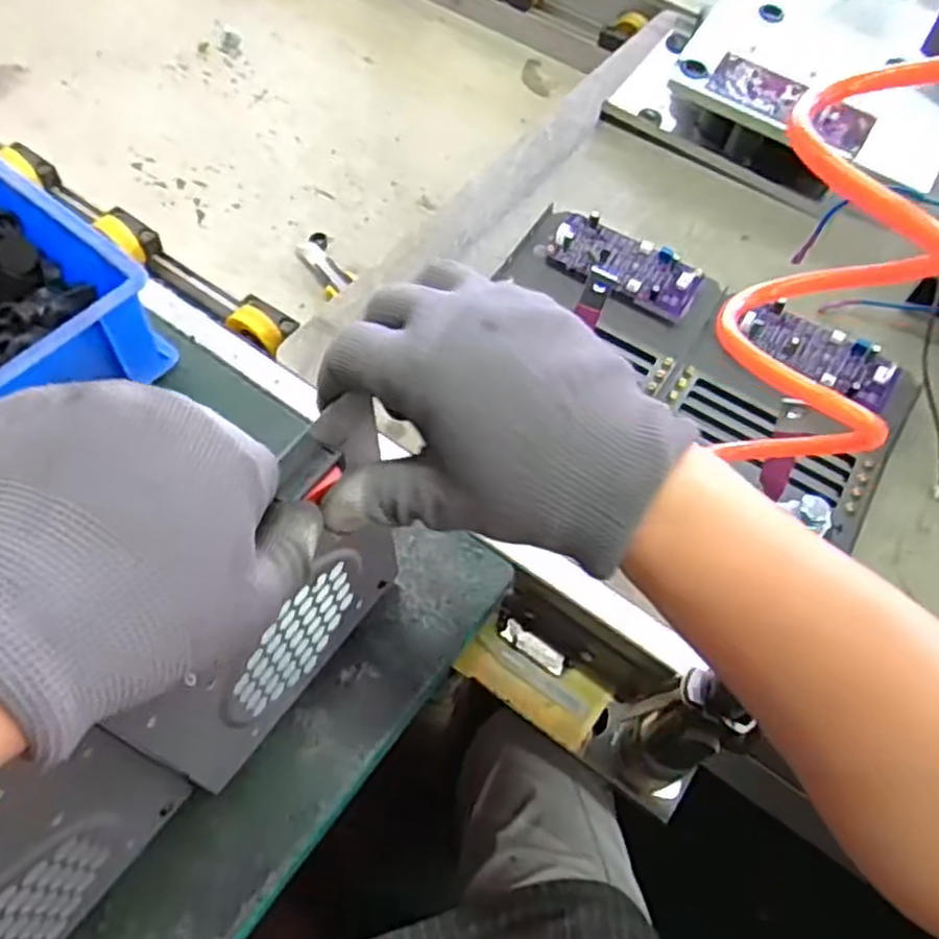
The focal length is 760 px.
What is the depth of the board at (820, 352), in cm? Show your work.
Edge pixels: (748, 313), (894, 388)
True size ≈ 11.6 cm
Size in pixels = √((894 − 748)² + (388 − 313)²) = 164 px
Distance = focal length × true size / size in pixels = 760 × 11.6 / 164 = 53.8 cm
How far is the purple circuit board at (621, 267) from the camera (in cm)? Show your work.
Edge pixels: (554, 229), (694, 298)
True size ≈ 11.7 cm
Size in pixels = √((694 − 554)² + (298 − 229)²) = 156 px
Distance = focal length × true size / size in pixels = 760 × 11.7 / 156 = 57.0 cm
